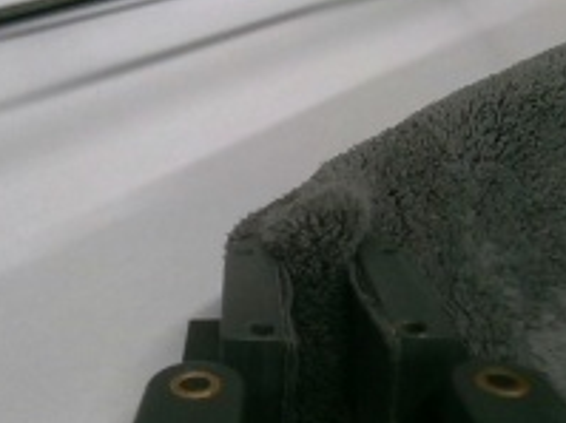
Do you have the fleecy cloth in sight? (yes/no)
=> Yes.
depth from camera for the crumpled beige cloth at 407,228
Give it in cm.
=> Not in frame.
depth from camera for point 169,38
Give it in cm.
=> 17.9 cm.
